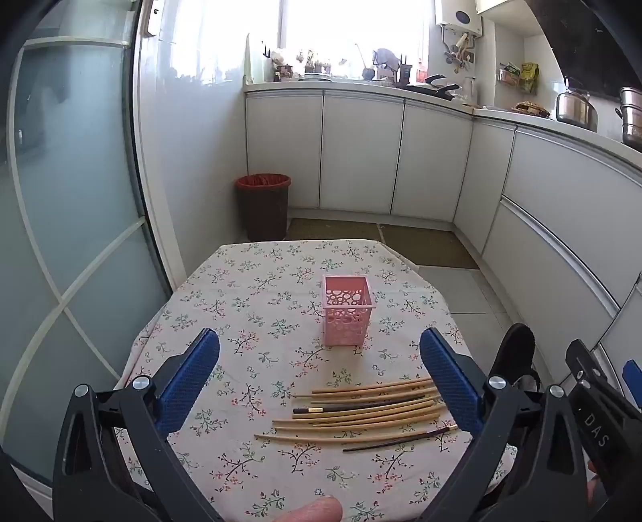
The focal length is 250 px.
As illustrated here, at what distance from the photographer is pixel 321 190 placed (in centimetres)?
130.6

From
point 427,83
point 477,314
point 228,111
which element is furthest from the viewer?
point 427,83

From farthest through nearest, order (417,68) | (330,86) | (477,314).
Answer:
(417,68), (330,86), (477,314)

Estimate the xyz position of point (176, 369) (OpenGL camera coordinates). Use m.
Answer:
(-0.054, -0.040, -0.075)

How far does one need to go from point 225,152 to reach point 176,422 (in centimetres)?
110.7

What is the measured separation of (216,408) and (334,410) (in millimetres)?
172

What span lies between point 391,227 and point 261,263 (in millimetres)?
993

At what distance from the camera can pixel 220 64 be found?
2.278 ft

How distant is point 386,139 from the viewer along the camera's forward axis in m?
1.117

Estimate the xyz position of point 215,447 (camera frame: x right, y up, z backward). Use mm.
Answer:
(-142, -249, -240)

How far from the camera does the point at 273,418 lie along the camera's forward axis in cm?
29.4

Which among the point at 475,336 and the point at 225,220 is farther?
the point at 225,220

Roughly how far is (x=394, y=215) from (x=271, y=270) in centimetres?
99.4

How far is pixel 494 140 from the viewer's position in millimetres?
836

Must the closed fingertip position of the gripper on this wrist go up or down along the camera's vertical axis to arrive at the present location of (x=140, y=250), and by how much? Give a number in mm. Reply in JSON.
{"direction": "up", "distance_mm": 59}

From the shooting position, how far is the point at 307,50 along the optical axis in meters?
1.288

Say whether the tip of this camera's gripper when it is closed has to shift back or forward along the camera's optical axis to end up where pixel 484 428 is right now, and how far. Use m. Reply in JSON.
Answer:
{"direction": "back", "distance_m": 0.085}

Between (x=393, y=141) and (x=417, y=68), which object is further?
(x=417, y=68)

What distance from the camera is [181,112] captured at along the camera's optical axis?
22.74 inches

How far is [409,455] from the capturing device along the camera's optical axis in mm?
245

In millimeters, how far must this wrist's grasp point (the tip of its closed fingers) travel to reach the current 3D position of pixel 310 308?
363

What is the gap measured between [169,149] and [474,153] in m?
1.354

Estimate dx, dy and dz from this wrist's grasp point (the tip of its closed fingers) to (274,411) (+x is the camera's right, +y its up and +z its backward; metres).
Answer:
(-0.066, -0.177, -0.173)

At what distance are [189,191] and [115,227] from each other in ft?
1.470

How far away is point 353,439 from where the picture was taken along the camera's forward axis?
0.879 ft

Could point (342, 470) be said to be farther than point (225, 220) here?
No

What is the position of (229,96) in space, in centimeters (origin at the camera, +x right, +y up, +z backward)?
(-40.6, 73.2, -86.1)
